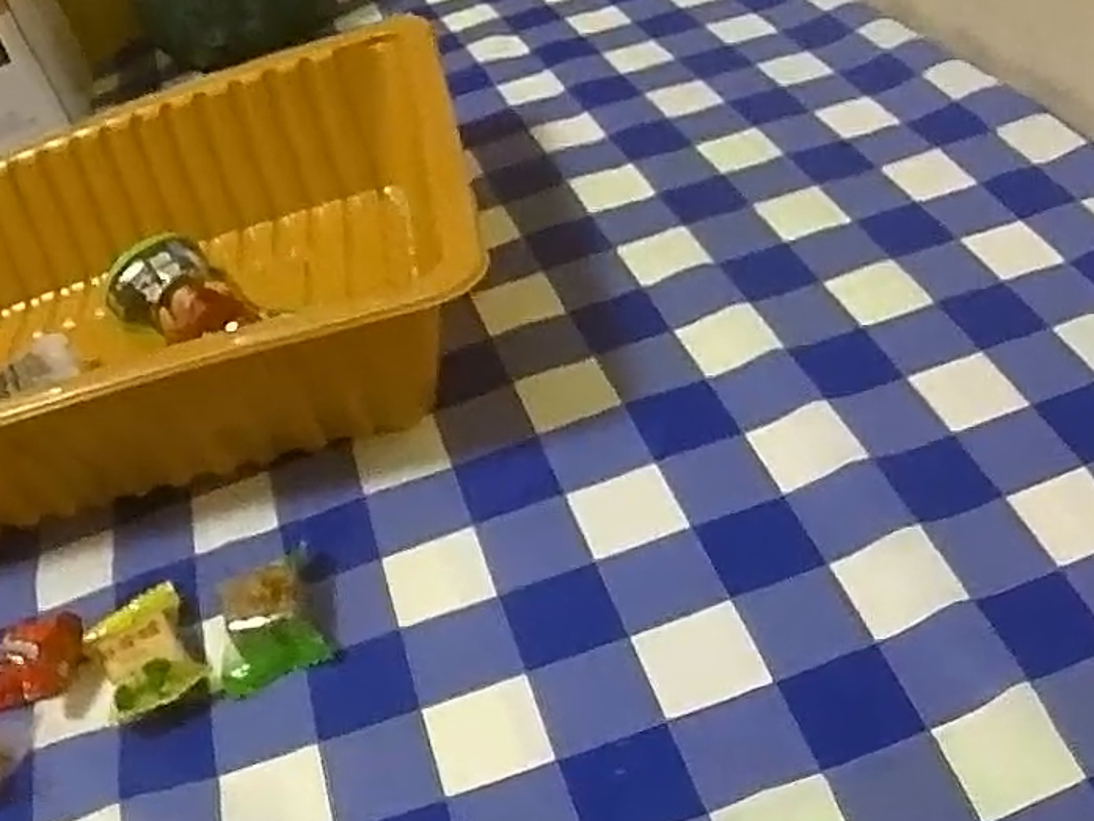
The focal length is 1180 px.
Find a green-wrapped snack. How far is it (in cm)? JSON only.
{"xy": [273, 634], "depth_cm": 30.9}
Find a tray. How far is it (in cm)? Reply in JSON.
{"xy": [317, 167], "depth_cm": 46.8}
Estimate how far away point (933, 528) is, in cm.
28.3
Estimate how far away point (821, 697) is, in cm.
26.1
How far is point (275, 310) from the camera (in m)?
0.438
